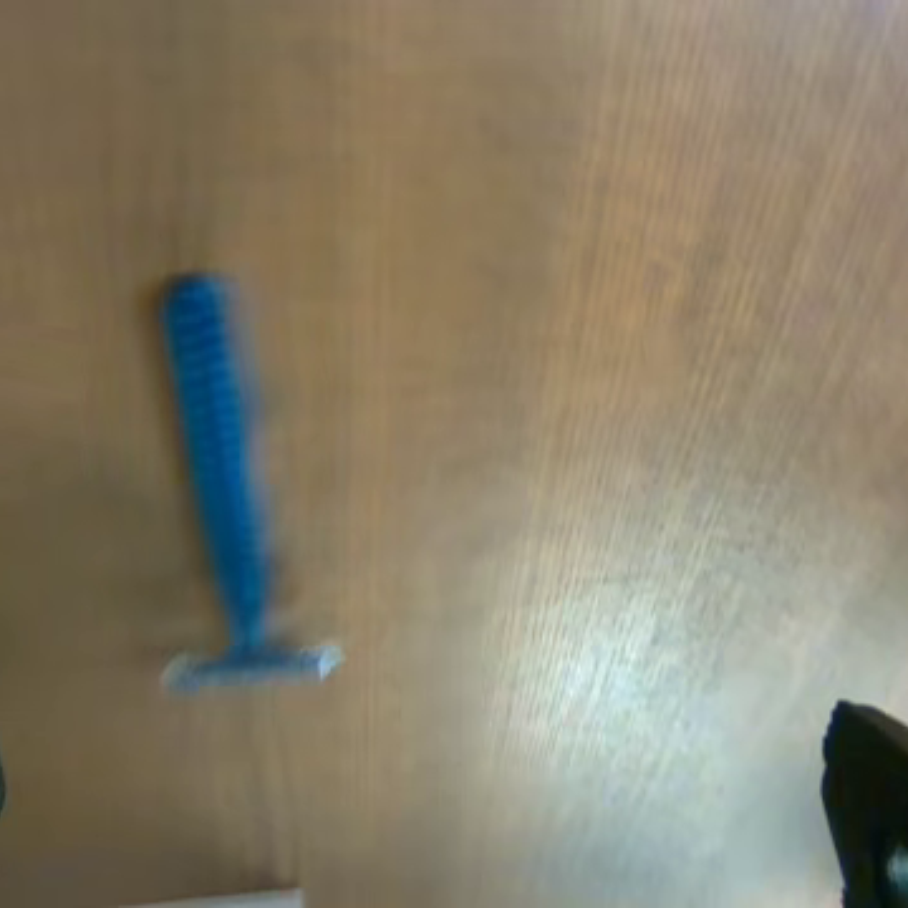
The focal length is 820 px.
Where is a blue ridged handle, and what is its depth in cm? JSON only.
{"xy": [208, 364], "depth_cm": 17.8}
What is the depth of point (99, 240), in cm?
16.1
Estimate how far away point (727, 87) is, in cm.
16.3
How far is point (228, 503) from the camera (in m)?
0.202
